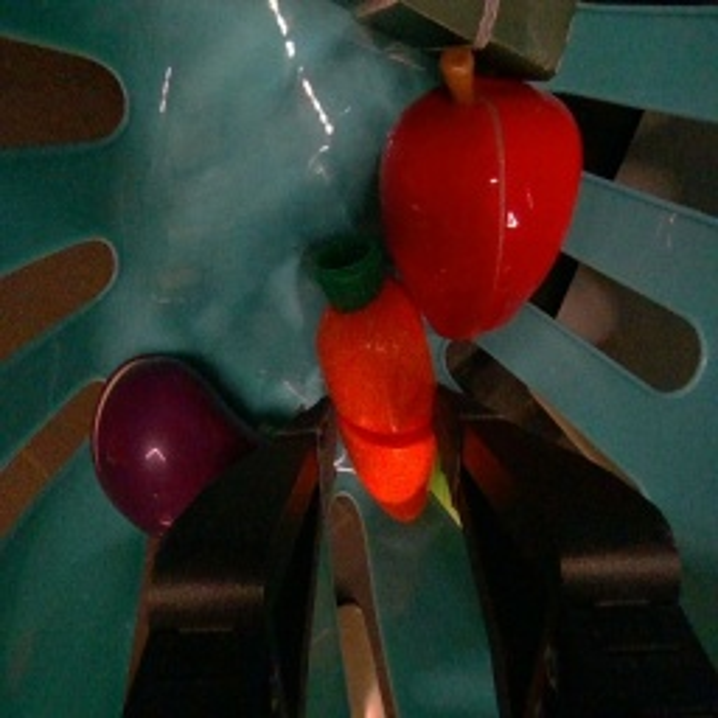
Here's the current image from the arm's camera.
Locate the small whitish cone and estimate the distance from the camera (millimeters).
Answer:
Small whitish cone not visible.
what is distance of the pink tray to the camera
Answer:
Not in this picture.
Estimate how far from the lens the carrot is.
Answer:
130 millimetres.
At which pixel can you see a teal basket, and how far away, in millimeters?
Answer:
(166,194), 128 millimetres
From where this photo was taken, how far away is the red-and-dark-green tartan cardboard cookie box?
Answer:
Not in frame.
